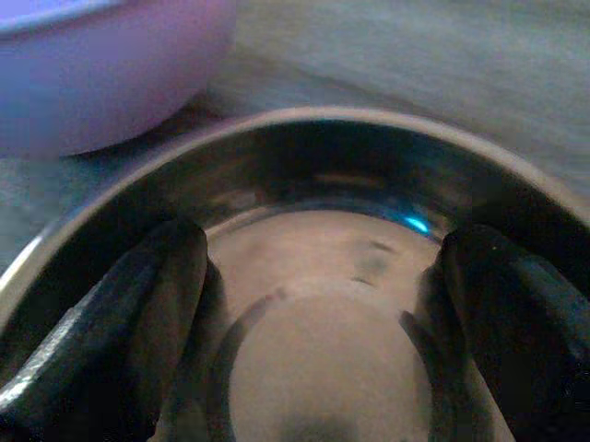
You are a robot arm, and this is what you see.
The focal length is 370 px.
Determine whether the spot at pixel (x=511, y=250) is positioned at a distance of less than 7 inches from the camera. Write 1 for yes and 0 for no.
1
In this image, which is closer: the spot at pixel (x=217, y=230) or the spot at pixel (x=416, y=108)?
The spot at pixel (x=217, y=230).
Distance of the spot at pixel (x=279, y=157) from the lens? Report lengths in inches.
4.3 inches.
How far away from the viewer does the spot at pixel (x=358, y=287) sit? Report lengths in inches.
4.0 inches.
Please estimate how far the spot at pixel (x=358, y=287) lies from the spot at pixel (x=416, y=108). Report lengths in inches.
3.5 inches.
